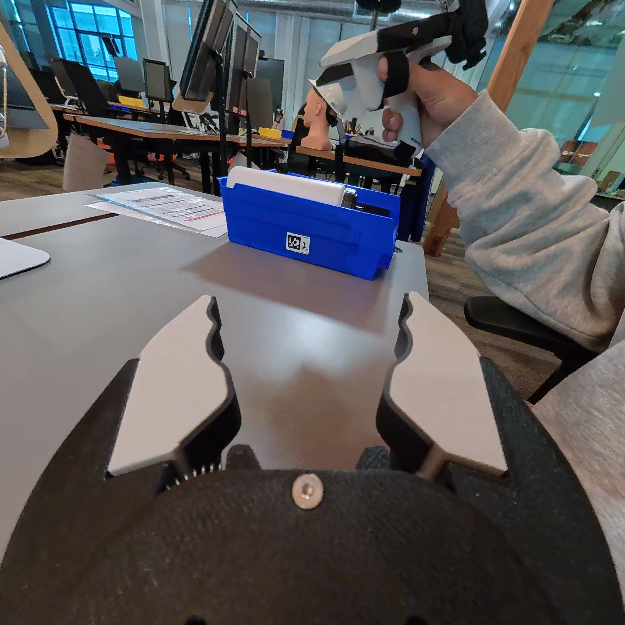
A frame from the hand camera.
<question>Tell me the distance between the camera and the white cylinder at (287, 185).
A. 75 cm
B. 41 cm
C. 137 cm</question>
<answer>B</answer>
<question>How do the surface at (442, 193) and the surface at (271, 349) compare, which is closer to the camera?
A. the surface at (271, 349)
B. the surface at (442, 193)</question>
<answer>A</answer>
<question>What distance is the blue bin at (321, 233) from the camera at?
A. 25 cm
B. 41 cm</question>
<answer>B</answer>
<question>I'd like the distance from the camera to the surface at (92, 451).
A. 21 cm
B. 9 cm
C. 14 cm
D. 6 cm</question>
<answer>D</answer>
<question>Figure out whether the surface at (571, 334) or the surface at (312, 97) is nearer the camera.
A. the surface at (571, 334)
B. the surface at (312, 97)</question>
<answer>A</answer>
<question>Distance from camera to the surface at (44, 213) minus distance to the surface at (610, 291): what is it?
A. 35 cm
B. 16 cm</question>
<answer>B</answer>
<question>Say how far the surface at (312, 97) is from the white cylinder at (287, 185).
A. 148 cm
B. 82 cm
C. 45 cm</question>
<answer>A</answer>
<question>Distance of the surface at (92, 451) relative to the blue bin at (321, 233)?
A. 84 cm
B. 38 cm</question>
<answer>B</answer>
